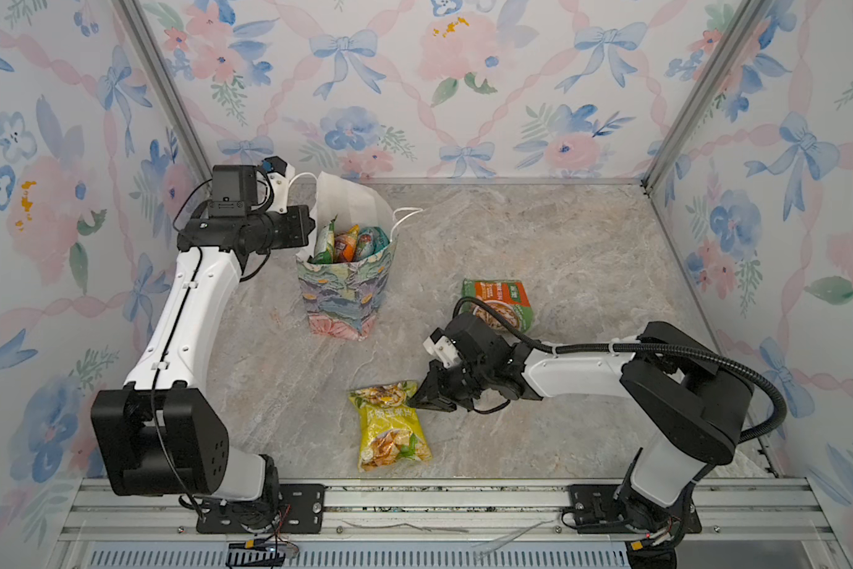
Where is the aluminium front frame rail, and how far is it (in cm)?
(755, 511), 77.1 cm
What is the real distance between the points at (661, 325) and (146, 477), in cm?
55.4
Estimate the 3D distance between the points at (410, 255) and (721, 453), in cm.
71.3
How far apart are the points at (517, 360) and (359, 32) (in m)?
0.716
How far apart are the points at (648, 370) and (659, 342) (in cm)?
4.2
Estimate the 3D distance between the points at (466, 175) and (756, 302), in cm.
69.6
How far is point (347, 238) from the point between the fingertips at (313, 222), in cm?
9.6
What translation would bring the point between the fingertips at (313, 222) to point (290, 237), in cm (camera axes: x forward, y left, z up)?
-10.1, 1.5, -2.4
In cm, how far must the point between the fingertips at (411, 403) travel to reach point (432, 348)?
10.7
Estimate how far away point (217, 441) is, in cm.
45.9
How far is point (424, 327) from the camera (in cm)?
96.6
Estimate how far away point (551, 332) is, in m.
0.962
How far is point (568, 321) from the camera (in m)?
0.977
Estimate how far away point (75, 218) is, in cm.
75.8
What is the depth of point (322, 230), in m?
0.886
